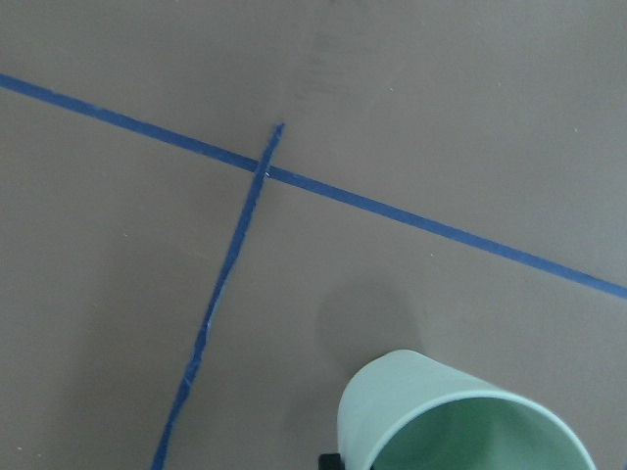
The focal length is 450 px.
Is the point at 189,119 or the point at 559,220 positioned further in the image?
the point at 559,220

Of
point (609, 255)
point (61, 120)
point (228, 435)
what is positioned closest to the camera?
point (61, 120)

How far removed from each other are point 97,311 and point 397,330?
0.238 metres

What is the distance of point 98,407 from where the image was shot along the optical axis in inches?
13.94

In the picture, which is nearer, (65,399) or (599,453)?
(65,399)

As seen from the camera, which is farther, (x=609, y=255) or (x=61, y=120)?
(x=609, y=255)

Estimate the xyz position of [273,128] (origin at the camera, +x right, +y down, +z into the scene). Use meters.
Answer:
(-0.031, -0.085, 0.358)

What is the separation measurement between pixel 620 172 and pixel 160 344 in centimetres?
41.2

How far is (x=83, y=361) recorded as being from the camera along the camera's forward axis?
351 mm

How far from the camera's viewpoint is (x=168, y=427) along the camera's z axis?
0.360m

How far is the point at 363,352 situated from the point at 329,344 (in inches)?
1.18

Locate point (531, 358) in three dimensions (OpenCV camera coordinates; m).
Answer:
(0.187, 0.105, 0.390)

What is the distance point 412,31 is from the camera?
1.193ft

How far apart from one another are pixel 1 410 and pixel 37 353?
2.05 inches

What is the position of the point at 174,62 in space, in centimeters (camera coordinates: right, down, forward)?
(-10.6, -13.4, 34.8)

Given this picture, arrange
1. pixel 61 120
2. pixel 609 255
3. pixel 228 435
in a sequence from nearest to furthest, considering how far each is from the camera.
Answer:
pixel 61 120, pixel 228 435, pixel 609 255

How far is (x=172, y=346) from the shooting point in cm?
35.8

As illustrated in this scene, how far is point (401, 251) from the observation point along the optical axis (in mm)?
374

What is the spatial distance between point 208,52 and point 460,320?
297 mm

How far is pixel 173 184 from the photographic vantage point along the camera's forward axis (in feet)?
1.157

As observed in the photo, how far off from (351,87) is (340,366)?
22.6 centimetres

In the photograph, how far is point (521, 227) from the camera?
38.4 cm

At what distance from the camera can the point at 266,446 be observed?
0.370 meters
